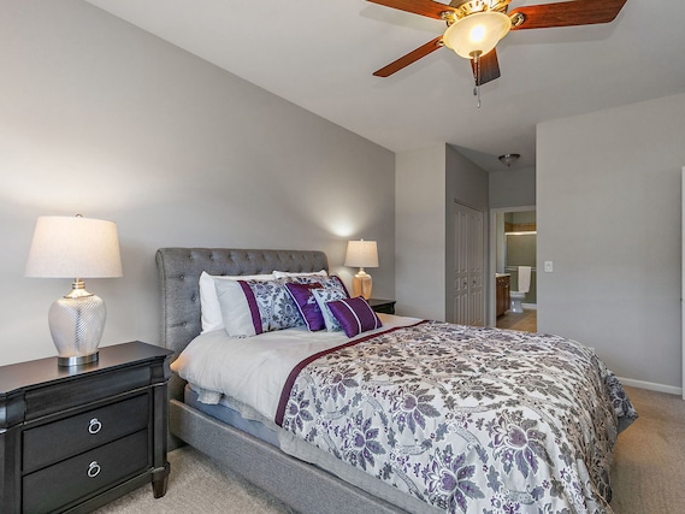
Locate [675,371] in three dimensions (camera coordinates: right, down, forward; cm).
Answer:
(302, 104, 337)

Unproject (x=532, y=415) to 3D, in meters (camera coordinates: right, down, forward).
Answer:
(0.61, 0.51, 1.17)

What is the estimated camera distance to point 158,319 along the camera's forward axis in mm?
2293

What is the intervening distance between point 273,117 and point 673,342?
13.6 ft

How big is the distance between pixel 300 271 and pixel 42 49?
2184mm

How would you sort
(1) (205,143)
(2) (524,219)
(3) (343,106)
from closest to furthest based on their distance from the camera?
(1) (205,143), (3) (343,106), (2) (524,219)

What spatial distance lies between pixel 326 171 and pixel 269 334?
2.09m

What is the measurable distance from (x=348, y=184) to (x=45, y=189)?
2.78 metres

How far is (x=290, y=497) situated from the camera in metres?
1.60

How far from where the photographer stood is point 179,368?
2105 millimetres

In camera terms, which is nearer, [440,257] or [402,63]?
[402,63]

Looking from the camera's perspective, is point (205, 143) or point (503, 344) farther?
point (205, 143)

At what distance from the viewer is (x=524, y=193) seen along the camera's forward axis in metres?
5.78

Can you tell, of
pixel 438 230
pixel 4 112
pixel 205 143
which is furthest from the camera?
pixel 438 230

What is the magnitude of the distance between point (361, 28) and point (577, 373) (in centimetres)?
226

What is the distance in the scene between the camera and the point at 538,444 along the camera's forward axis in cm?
109

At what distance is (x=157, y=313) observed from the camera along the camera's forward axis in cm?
230

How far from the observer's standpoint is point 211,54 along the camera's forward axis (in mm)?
2544

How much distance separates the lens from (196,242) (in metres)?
2.53

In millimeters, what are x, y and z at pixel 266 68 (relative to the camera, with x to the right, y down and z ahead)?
(-584, -1446, 2719)

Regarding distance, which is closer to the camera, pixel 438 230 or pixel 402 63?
pixel 402 63

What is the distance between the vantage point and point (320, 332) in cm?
227

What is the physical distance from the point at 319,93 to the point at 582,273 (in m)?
3.17
